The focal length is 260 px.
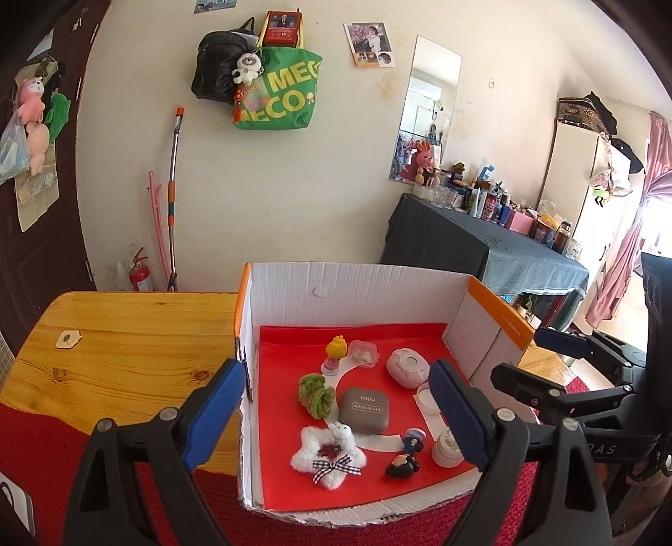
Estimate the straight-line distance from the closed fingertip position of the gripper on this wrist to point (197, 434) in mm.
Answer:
81

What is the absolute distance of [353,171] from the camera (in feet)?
3.79

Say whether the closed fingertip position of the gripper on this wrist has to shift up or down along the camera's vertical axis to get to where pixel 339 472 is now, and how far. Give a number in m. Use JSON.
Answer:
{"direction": "down", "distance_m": 0.109}

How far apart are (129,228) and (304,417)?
4.541 feet

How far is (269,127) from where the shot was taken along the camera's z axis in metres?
0.87

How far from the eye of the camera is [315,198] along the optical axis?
1.20 metres

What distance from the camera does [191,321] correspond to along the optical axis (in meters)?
0.32

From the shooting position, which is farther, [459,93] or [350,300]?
[459,93]

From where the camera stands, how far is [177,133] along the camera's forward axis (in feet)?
2.68

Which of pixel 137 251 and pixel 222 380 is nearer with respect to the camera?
pixel 222 380

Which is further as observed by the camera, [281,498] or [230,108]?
[230,108]

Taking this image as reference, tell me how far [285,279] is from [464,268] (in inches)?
30.84

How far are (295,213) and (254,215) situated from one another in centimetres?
20.4

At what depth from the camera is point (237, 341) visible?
0.16 meters

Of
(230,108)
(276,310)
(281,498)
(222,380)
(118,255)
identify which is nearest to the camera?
(222,380)

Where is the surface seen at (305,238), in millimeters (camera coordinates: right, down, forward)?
(-161, -272, 1305)

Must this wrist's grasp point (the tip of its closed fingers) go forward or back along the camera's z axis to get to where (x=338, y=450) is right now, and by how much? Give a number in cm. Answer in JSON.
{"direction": "forward", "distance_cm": 5.9}

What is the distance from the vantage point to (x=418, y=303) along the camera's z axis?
321 mm

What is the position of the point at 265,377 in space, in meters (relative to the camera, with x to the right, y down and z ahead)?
(-0.077, 0.093, 0.260)

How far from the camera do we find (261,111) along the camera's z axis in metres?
0.79

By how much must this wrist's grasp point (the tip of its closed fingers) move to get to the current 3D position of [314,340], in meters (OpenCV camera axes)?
(-0.026, 0.025, 0.179)

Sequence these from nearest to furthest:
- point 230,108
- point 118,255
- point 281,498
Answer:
point 281,498, point 230,108, point 118,255

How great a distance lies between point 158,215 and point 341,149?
0.95 m

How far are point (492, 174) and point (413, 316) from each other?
1.49m

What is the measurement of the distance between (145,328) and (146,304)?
60 millimetres

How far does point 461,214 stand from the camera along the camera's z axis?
1.14m

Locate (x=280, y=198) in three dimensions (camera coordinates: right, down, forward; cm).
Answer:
(-26.8, -44.6, 115.8)
